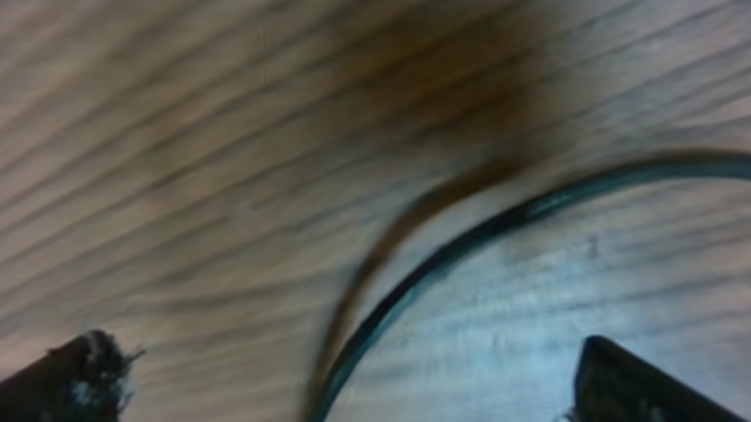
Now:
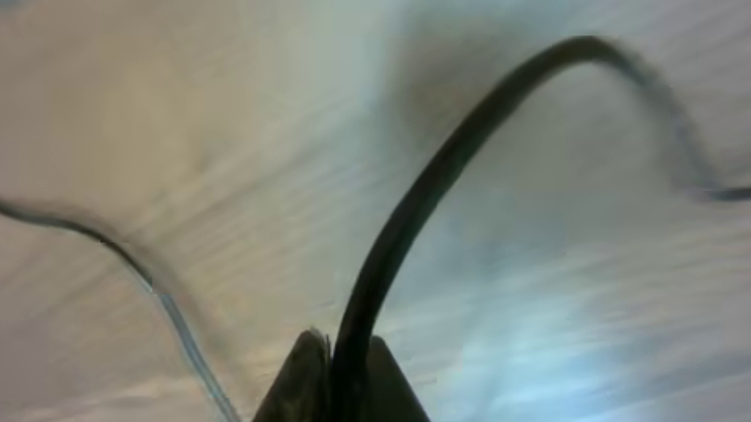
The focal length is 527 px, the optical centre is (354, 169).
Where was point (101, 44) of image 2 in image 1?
out of view
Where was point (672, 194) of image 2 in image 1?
out of view
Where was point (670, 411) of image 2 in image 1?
out of view
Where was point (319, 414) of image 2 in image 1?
on the gripper
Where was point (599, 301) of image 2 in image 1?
out of view
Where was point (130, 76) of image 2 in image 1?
out of view
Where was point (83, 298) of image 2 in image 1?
out of view
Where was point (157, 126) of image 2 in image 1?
out of view
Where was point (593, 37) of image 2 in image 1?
out of view
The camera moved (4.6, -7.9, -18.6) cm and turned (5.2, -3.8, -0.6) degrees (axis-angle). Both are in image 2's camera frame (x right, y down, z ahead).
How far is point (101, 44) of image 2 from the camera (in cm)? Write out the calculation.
In image 1: out of view, so can't triangulate
Depth ~ 29.0 cm
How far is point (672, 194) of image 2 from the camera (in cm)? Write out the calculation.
In image 1: out of view, so can't triangulate
Depth ~ 25.0 cm
